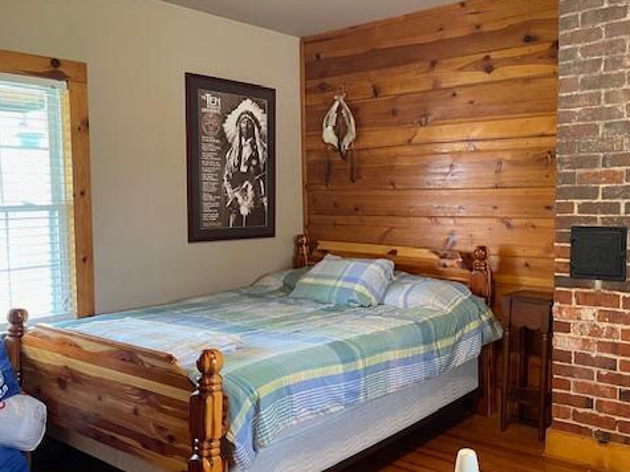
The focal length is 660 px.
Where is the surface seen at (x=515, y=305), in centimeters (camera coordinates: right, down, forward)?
(109, 38, 354)

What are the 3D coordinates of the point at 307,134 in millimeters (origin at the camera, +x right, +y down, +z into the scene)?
(-57, -744, 4839)

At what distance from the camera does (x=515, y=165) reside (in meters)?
3.79

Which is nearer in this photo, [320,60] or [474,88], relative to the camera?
[474,88]

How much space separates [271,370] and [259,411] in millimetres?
179

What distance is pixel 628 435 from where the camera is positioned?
3.04 meters

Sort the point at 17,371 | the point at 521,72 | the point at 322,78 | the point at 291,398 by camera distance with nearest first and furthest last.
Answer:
the point at 291,398 → the point at 17,371 → the point at 521,72 → the point at 322,78

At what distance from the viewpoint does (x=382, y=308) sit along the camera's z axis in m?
3.71

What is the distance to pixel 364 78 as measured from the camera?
448 centimetres

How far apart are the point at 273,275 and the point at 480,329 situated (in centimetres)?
146

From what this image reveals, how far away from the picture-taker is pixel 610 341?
3.06m

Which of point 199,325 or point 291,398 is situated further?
point 199,325

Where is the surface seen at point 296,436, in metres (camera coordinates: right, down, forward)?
(-0.07, 0.79, 2.57)

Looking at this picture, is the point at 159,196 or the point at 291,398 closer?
the point at 291,398

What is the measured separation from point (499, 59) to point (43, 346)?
289 centimetres

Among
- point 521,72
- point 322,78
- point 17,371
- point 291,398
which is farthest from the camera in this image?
point 322,78

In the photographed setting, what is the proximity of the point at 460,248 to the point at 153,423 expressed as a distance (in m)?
2.30

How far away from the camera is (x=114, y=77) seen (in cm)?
372

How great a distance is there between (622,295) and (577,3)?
55.3 inches

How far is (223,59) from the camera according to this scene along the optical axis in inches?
169

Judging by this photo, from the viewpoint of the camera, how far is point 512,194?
3806 mm

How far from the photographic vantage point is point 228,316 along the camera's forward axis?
11.4 ft

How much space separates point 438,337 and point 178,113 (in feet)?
6.75
